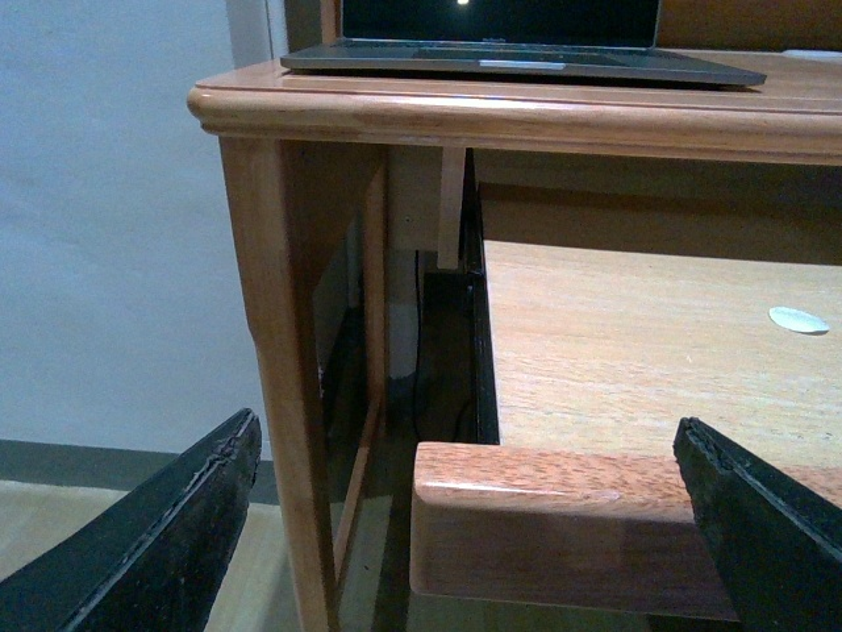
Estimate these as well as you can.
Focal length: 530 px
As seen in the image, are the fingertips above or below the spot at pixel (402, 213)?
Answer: below
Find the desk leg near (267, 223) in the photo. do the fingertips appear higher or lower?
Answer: lower
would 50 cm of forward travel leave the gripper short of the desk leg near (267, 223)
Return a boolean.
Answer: false
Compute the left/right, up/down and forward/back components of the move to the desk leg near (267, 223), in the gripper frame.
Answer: left by 0.105 m, down by 0.042 m, forward by 0.242 m
